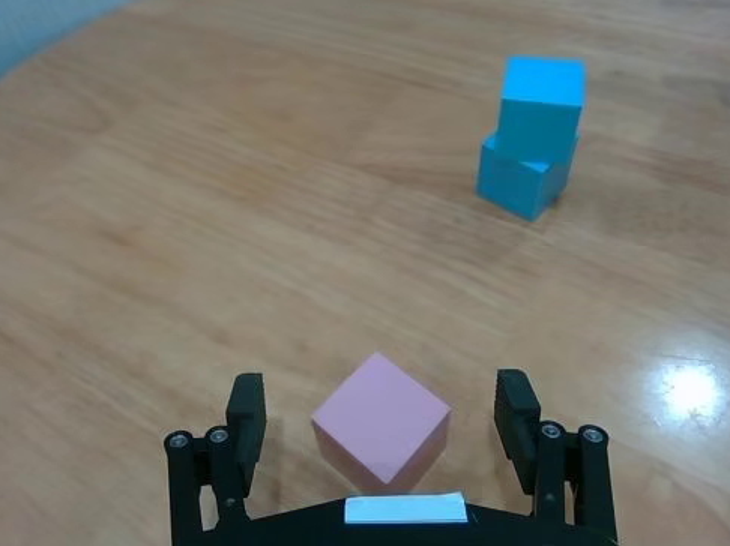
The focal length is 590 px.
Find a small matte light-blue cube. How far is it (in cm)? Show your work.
Pixel: (541, 101)
Edges: (533, 160), (549, 59)
Span in pixels = √((549 − 533)² + (160 − 59)²) = 102 px
Actual span ≈ 4.1 cm
Depth = focal length × actual span / span in pixels = 590 × 4.1 / 102 = 23.7 cm
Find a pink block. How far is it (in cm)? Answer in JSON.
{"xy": [382, 425], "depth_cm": 17.2}
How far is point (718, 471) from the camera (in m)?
0.18
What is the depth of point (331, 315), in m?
0.24
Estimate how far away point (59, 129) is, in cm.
33.8
